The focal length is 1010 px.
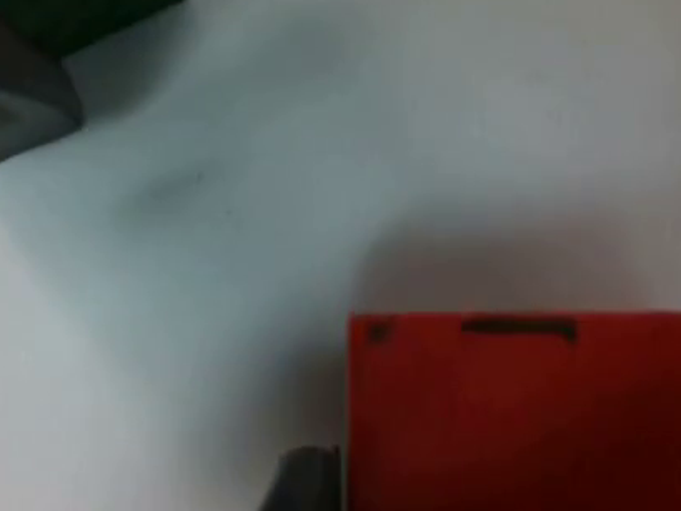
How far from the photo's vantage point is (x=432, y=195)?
0.16 m

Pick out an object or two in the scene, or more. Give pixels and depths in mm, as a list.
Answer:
- red cube [571, 468]: 101 mm

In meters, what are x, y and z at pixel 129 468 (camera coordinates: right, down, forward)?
(-0.032, 0.032, 0.154)

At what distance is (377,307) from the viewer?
0.16 meters

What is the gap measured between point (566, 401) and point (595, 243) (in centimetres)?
6.1

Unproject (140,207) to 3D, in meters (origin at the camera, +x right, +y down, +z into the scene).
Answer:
(-0.031, -0.008, 0.159)

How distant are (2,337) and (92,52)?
47mm

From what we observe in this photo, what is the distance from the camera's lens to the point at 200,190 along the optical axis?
0.16 metres

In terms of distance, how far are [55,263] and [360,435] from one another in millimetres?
74

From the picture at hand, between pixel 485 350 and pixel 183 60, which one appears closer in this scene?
pixel 485 350

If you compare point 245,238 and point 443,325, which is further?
point 245,238

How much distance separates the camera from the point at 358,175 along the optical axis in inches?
6.29

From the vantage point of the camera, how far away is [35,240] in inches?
6.24

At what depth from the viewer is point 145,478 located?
15.4 cm

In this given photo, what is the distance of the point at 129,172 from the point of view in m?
0.16

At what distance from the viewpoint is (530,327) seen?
0.10 m

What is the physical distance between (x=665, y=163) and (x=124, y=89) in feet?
0.28
